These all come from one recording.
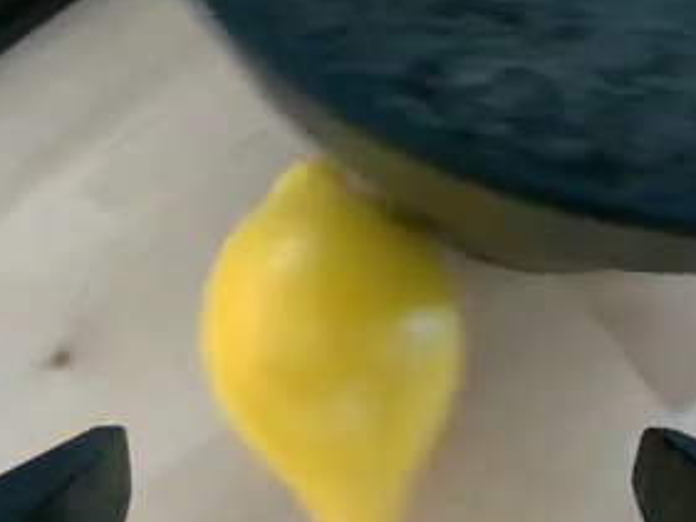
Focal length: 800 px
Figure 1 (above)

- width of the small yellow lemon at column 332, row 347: 0.05 m.
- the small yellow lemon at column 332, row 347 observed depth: 0.13 m.
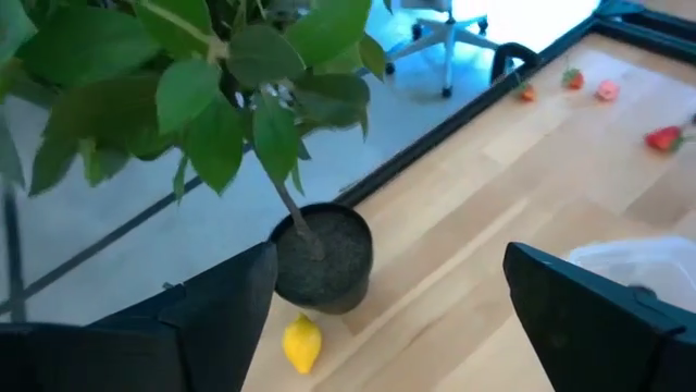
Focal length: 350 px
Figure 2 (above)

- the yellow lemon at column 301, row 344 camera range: 0.40 m.
